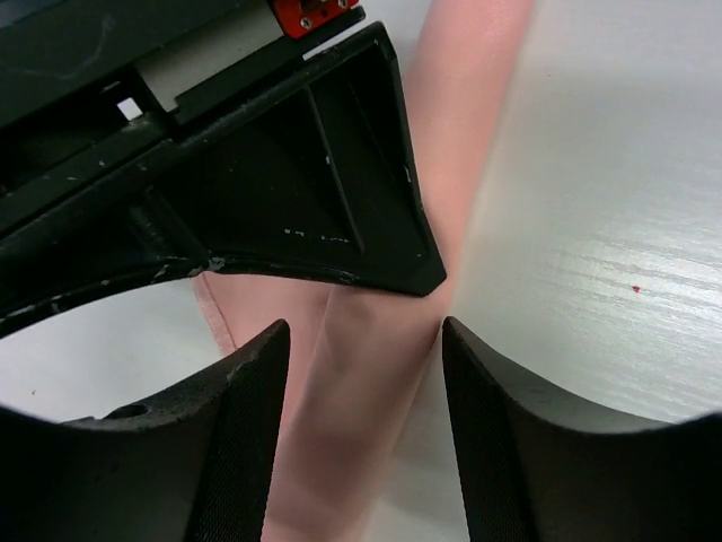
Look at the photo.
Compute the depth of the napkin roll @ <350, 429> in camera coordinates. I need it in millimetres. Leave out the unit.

152

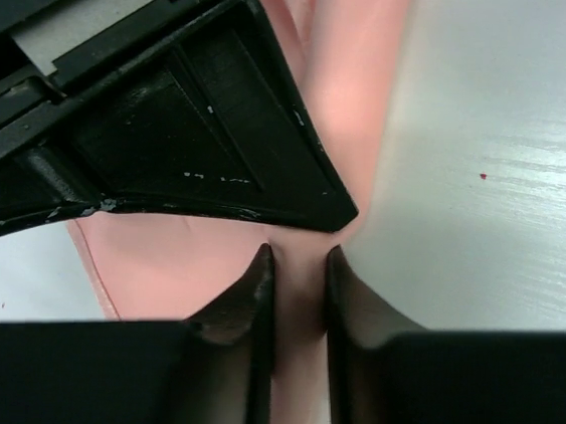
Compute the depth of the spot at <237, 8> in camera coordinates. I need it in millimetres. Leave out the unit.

95

